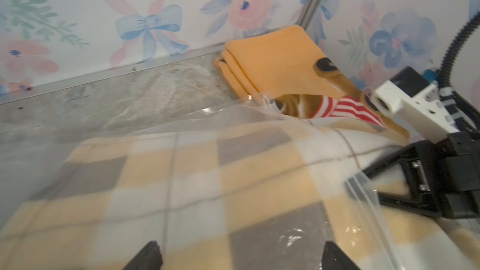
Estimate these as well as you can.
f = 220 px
lateral gap from the gripper to the yellow plaid blanket at pixel [239, 197] (centimetres; positive means right) = -0.3
fingers to the yellow plaid blanket at pixel [239, 197] forward along the tool axis (centimetres) = 10.0
